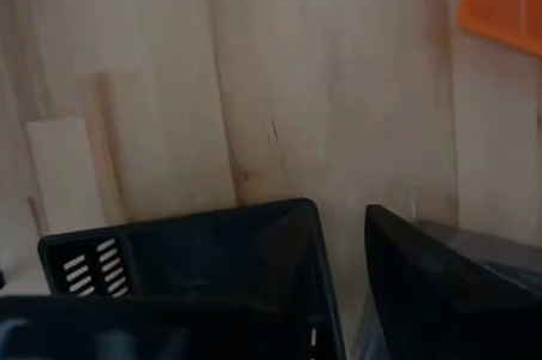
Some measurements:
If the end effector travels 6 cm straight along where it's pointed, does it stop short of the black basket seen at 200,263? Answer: yes
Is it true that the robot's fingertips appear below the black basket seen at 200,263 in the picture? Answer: no
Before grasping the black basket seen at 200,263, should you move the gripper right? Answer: no
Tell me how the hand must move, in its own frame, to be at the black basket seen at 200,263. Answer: 8.4 cm to the left; 10.0 cm down; 12.4 cm forward
